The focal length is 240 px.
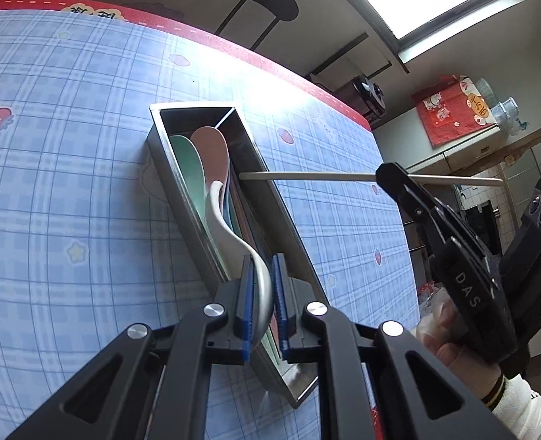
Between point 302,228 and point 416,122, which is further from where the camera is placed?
point 416,122

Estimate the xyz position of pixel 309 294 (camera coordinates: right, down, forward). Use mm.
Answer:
(16, 30, 93)

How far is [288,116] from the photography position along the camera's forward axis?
360mm

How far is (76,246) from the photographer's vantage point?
0.136 meters

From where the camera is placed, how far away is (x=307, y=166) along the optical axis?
0.349 meters

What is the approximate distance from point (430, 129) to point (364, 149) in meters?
1.374

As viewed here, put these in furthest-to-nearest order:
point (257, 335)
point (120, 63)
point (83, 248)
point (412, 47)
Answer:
point (412, 47), point (120, 63), point (83, 248), point (257, 335)

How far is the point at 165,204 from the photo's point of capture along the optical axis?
0.641 feet

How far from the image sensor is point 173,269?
18.4 cm

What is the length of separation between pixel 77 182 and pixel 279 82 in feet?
1.169

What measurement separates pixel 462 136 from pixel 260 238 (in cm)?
176.9

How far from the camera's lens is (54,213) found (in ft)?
0.420

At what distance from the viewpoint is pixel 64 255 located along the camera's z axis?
0.418 ft

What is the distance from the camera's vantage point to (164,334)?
7.3cm

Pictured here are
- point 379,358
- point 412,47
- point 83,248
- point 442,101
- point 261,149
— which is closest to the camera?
point 379,358

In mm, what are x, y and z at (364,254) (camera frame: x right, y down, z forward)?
(160, 60, 391)

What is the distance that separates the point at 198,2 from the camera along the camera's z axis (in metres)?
0.682

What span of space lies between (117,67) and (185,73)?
0.287 ft

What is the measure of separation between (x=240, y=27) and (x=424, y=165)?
4.883 ft

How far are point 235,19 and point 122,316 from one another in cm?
116.7

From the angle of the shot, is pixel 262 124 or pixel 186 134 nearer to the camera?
pixel 186 134

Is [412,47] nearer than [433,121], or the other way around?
[412,47]

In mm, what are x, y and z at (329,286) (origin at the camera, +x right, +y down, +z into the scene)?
(77, 87, 306)
